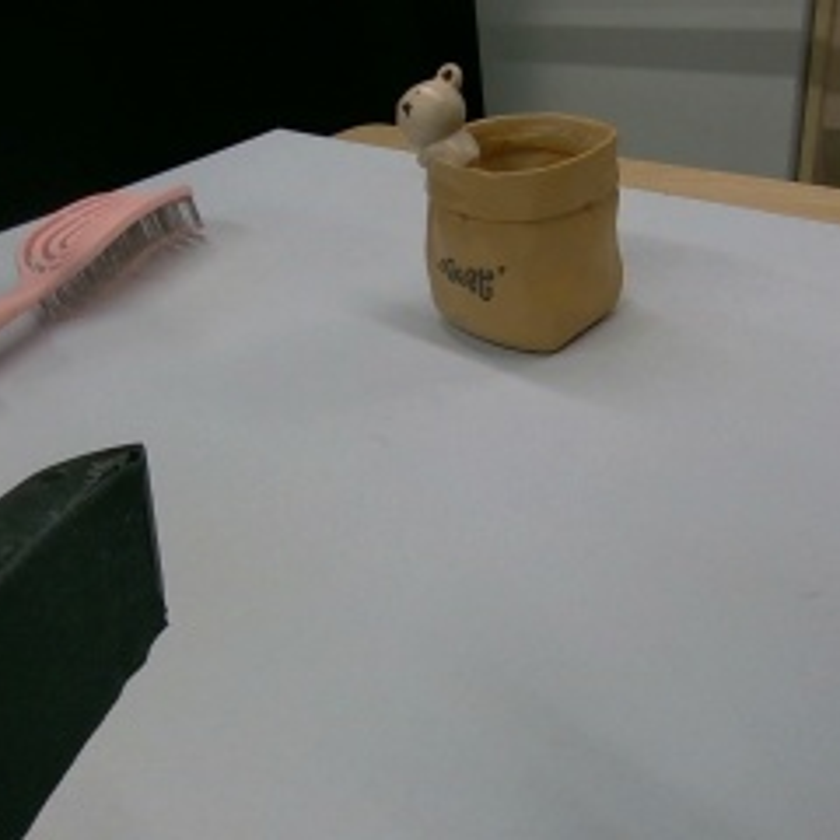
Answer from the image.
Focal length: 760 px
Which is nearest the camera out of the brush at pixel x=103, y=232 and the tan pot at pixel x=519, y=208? The tan pot.
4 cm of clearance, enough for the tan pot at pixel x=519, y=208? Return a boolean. False
